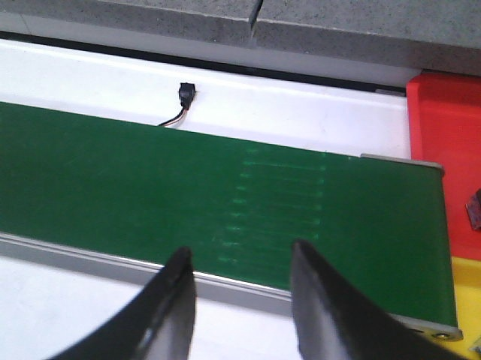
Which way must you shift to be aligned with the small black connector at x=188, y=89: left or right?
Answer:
left
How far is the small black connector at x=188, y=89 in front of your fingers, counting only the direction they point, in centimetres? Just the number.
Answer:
41.5
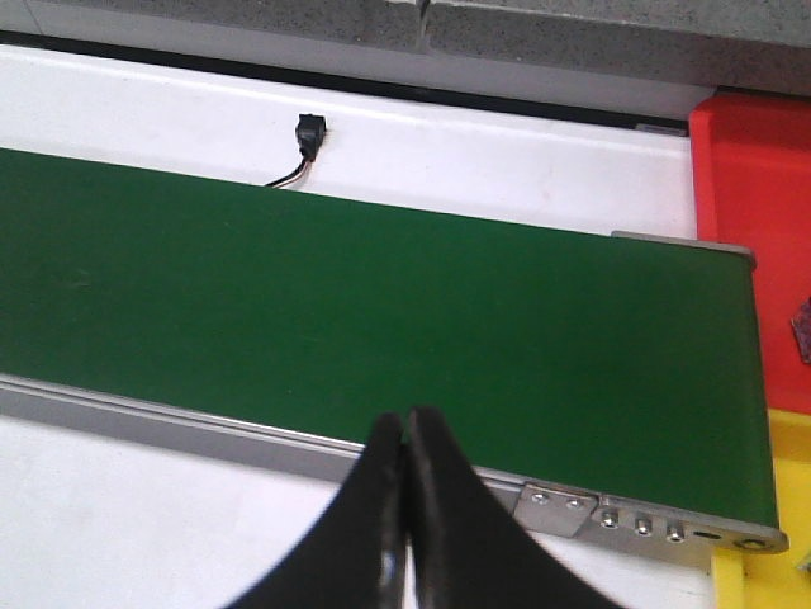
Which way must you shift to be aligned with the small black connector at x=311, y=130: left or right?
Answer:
left
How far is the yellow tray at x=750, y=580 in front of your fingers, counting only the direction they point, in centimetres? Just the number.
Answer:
15.0
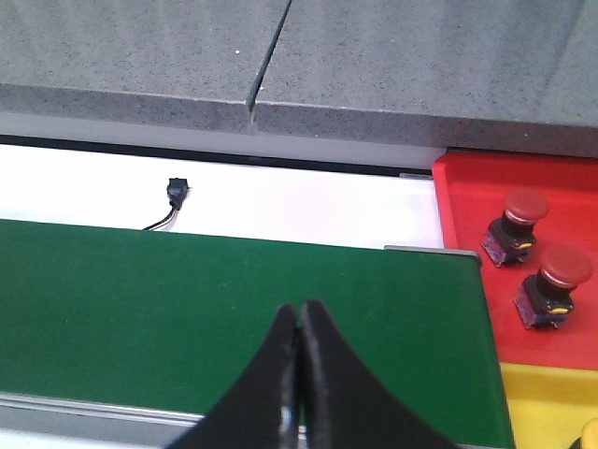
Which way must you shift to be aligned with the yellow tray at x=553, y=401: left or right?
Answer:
right
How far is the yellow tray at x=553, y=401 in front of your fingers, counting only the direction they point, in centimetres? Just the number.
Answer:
19.1
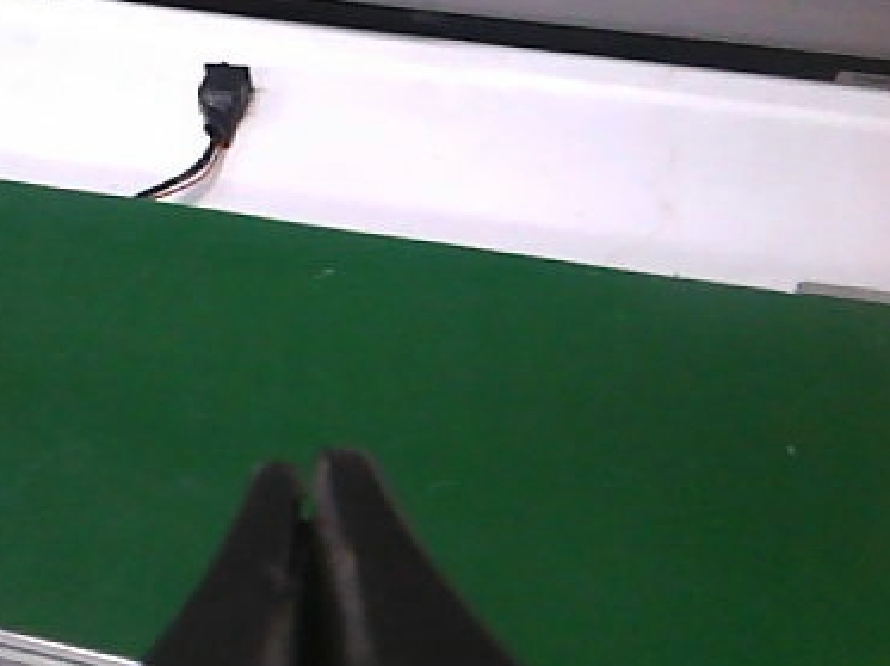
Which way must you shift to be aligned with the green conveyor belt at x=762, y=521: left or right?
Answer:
right
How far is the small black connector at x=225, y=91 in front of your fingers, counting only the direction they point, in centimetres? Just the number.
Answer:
39.5
